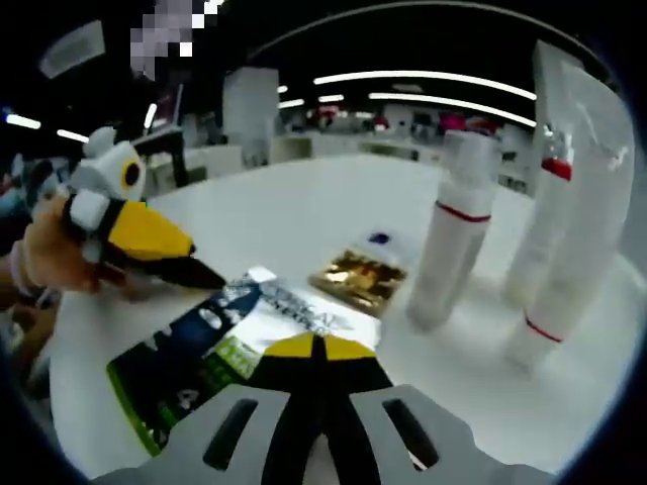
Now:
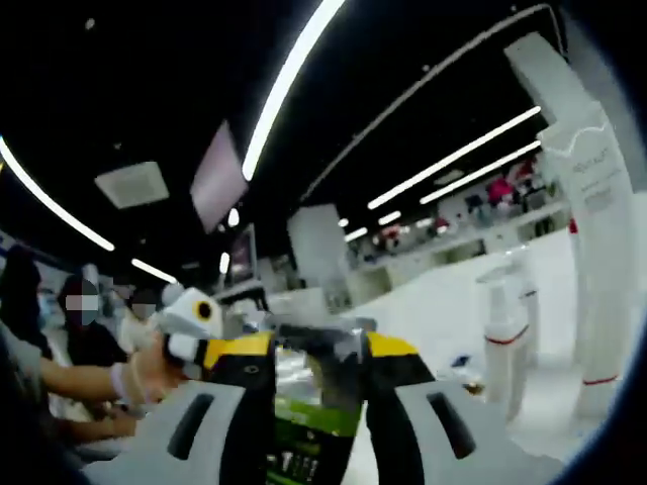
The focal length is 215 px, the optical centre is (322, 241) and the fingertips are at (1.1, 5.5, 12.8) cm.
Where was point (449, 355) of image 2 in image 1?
[367, 229]
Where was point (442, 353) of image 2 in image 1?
[359, 227]
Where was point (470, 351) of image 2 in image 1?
[395, 232]
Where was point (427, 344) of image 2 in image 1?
[342, 215]
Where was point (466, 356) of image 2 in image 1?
[388, 236]
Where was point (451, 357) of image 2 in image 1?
[368, 231]
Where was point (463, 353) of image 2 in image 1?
[385, 231]
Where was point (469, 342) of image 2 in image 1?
[396, 224]
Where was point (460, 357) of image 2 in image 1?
[380, 234]
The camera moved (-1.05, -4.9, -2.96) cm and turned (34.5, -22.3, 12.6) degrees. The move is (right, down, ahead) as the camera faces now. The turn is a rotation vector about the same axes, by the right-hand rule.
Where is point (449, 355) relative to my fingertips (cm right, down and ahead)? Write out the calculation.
In image 1: (367, 229)
Lens distortion: too large to triangulate
Depth: about 22.3 cm
Right of the camera: about 17.2 cm
Down from the camera: about 15.3 cm
From the fingertips = (right, down, depth) - fingertips = (17.2, 15.3, 22.3) - (1.1, 5.5, 12.8) = (16.1, 9.8, 9.5) cm
Is that point where the fingertips would close? no
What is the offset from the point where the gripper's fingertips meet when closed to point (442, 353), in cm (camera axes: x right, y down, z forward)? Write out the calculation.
In image 1: (359, 227)
Lens distortion: too large to triangulate
Depth: about 23.8 cm
Right of the camera: about 16.9 cm
Down from the camera: about 15.7 cm
From the fingertips = (right, down, depth) - fingertips = (16.9, 15.7, 23.8) - (1.1, 5.5, 12.8) = (15.8, 10.2, 11.0) cm
Is that point where the fingertips would close? no
